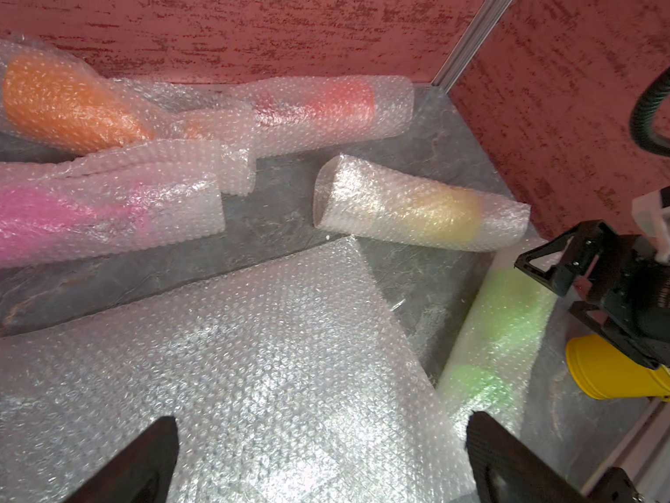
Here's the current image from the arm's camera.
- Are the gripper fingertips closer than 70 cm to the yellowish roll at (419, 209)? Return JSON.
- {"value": true}
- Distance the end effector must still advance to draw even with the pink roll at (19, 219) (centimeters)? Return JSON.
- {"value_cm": 17.4}
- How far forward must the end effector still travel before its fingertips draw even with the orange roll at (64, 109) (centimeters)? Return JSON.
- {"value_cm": 27.1}
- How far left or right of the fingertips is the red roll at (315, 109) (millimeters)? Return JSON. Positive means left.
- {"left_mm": 10}
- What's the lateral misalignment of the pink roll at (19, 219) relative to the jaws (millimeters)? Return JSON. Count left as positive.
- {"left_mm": 255}
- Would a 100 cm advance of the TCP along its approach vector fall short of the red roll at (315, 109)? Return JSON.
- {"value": false}
